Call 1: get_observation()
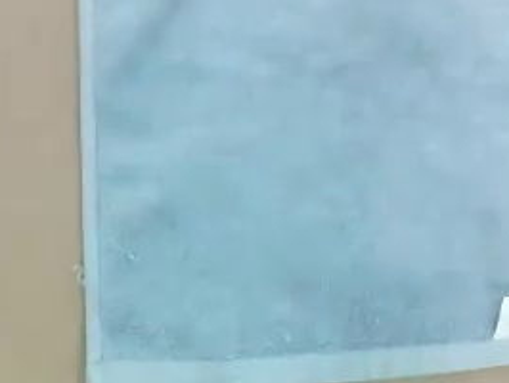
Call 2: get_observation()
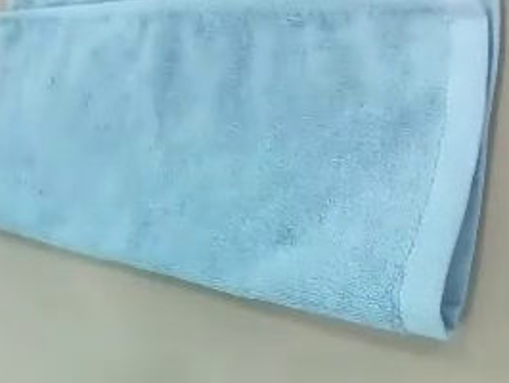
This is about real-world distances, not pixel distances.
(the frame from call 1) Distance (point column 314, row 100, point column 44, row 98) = 0.146 metres.
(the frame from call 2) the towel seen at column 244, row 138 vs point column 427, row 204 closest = Point column 427, row 204.
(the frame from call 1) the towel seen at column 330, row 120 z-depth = 0.388 metres.
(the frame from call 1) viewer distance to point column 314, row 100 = 0.386 metres.
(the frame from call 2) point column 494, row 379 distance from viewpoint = 0.296 metres.
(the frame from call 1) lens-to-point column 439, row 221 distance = 0.409 metres.
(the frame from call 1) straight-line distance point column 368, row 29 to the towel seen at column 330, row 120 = 0.060 metres.
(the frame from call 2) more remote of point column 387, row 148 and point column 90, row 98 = Point column 90, row 98.
